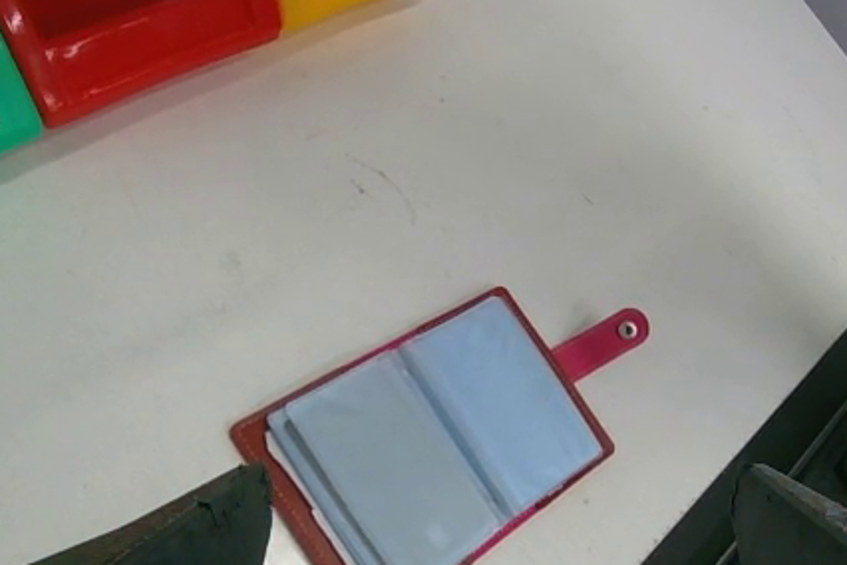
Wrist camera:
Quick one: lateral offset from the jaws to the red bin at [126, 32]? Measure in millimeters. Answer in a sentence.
Relative to the jaws, the side-to-side position of the red bin is 150 millimeters to the left.
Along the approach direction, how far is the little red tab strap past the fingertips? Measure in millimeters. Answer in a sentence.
Depth-wise, along the approach, the little red tab strap lies in front of the fingers by 201 millimeters.
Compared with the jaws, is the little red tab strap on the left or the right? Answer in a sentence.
In the photo, the little red tab strap is found to the right of the gripper.
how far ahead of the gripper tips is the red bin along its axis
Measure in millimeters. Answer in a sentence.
To be level with the red bin, the gripper must still advance 224 millimeters.
